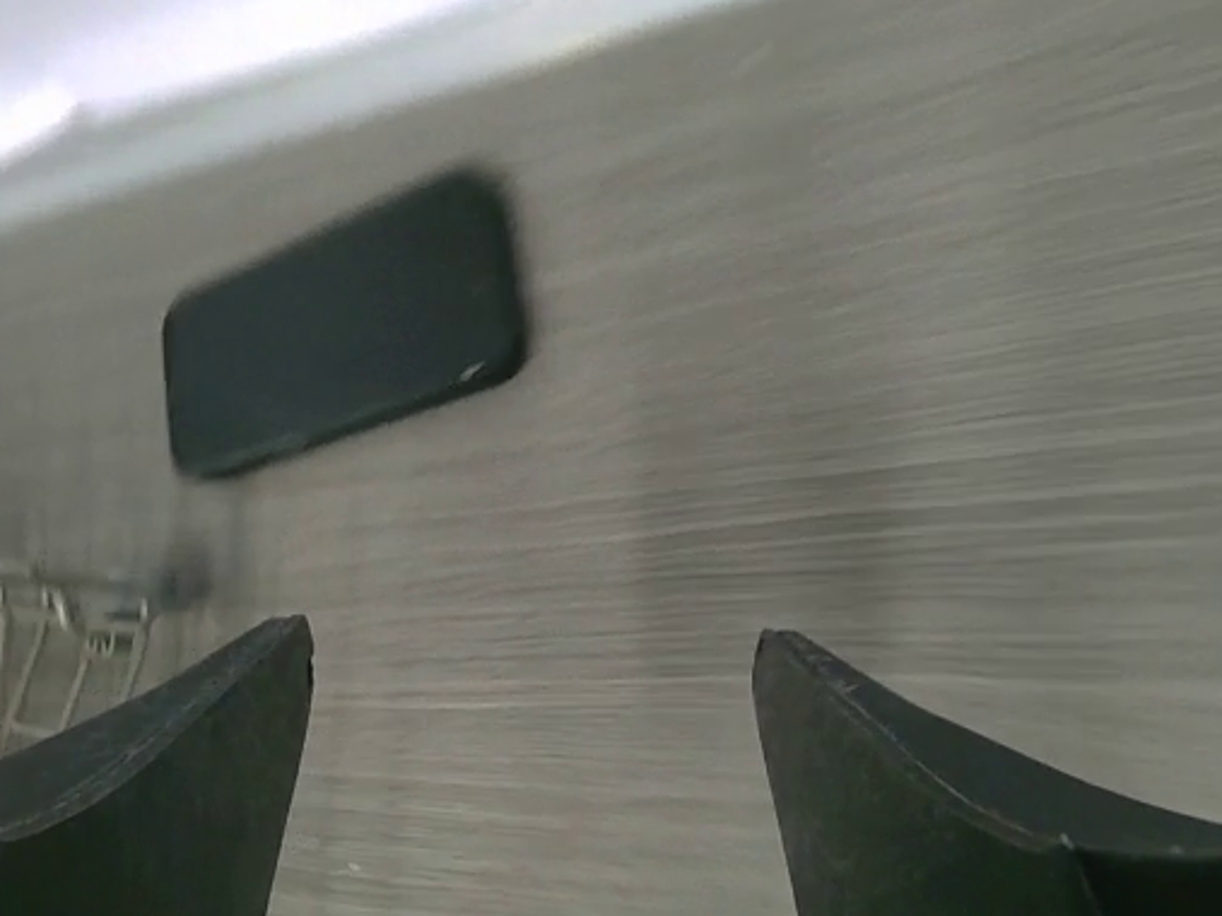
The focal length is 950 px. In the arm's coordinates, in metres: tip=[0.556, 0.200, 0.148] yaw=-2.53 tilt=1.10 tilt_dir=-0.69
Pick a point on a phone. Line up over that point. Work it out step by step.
Phone: at (389, 316)
Spot straight below the gripper: (746, 666)
Error right in the picture ≈ -0.111 m
Error up in the picture ≈ 0.115 m
Picture right, in the arm's axes = (cos(yaw), sin(yaw)) = (cos(-2.53), sin(-2.53)) = (-0.819, -0.574)
Picture up, in the arm's axes = (-sin(yaw), cos(yaw)) = (0.574, -0.819)
Move = error right × picture right + error up × picture up = -0.111 × (-0.819, -0.574) + 0.115 × (0.574, -0.819) = (0.157, -0.030) m
New position = tip + move = (0.556, 0.200) + (0.157, -0.030) = (0.713, 0.170) m
Length of the move = √(0.157² + (-0.030)²) = 0.160 m
Lined up already (within 0.02 m)? 0.160 ≥ 0.02, so no
